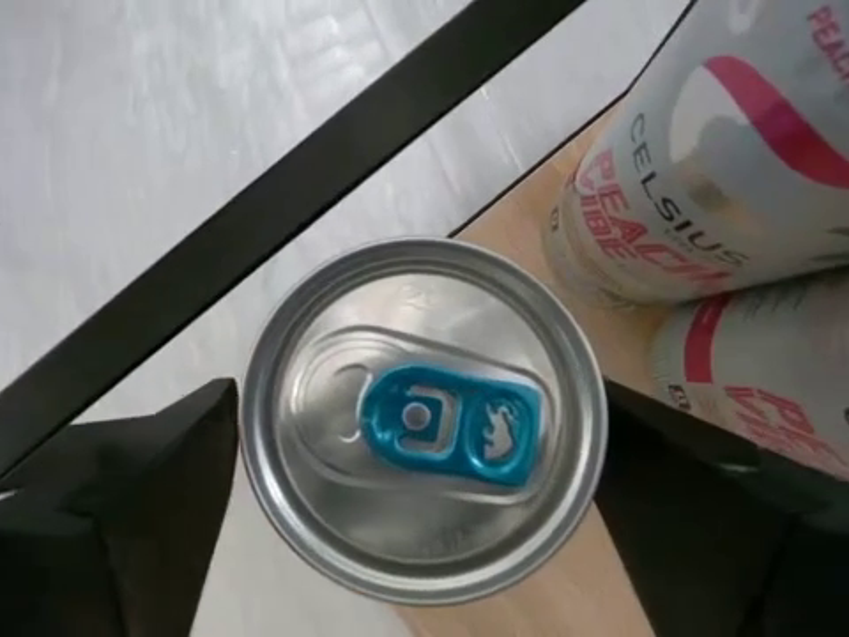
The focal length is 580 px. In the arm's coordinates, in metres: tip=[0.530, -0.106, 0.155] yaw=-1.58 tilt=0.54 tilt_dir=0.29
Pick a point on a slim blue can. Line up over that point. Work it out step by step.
Slim blue can: at (427, 425)
Going straight down, the gripper lands at: (405, 417)
Offset right in the picture: about 0.005 m
Offset up in the picture: about -0.001 m
Picture right, in the arm's axes = (cos(yaw), sin(yaw)) = (cos(-1.58), sin(-1.58)) = (-0.009, -1.000)
Picture up, in the arm's axes = (-sin(yaw), cos(yaw)) = (1.000, -0.009)
Move = offset right * picture right + offset up * picture up = 0.005 * (-0.009, -1.000) + (-0.001) * (1.000, -0.009) = (-0.001, -0.005) m
Target = tip + move = (0.530, -0.106) + (-0.001, -0.005) = (0.529, -0.111) m
Length of the move = sqrt((-0.001)^2 + (-0.005)^2) = 0.005 m
Lined up to begin with (within 0.02 m)? 0.005 < 0.02, so yes
